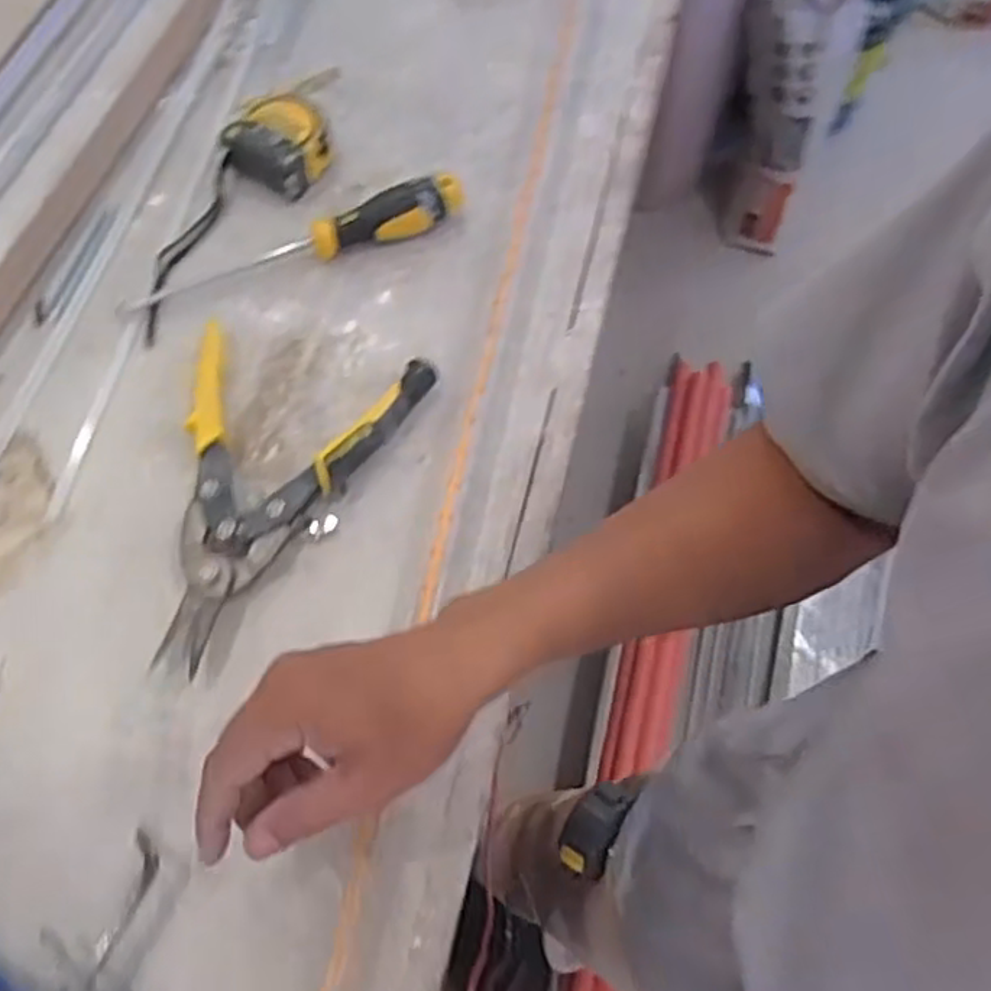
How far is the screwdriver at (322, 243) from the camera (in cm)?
62.0
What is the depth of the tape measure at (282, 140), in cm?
66.7
